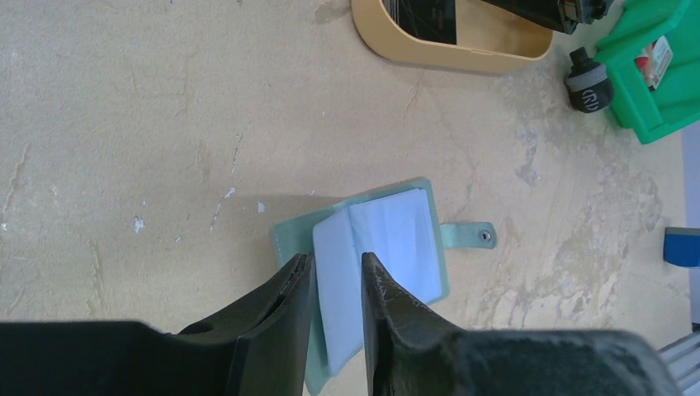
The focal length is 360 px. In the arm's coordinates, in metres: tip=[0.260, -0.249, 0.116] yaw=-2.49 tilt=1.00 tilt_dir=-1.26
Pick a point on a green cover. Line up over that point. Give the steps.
Green cover: at (290, 233)
Going straight down, the gripper lands at: (273, 249)
Offset right in the image ≈ 0.010 m
Offset up in the image ≈ 0.011 m
Image right, in the arm's axes = (cos(yaw), sin(yaw)) = (cos(-2.49), sin(-2.49)) = (-0.795, -0.606)
Image up, in the arm's axes = (-sin(yaw), cos(yaw)) = (0.606, -0.795)
Move = offset right × image right + offset up × image up = 0.010 × (-0.795, -0.606) + 0.011 × (0.606, -0.795) = (-0.001, -0.015) m
Target = tip + move = (0.260, -0.249) + (-0.001, -0.015) = (0.259, -0.264) m
Length of the move = √((-0.001)² + (-0.015)²) = 0.015 m
Lined up to begin with (within 0.02 m)? 0.015 < 0.02, so yes
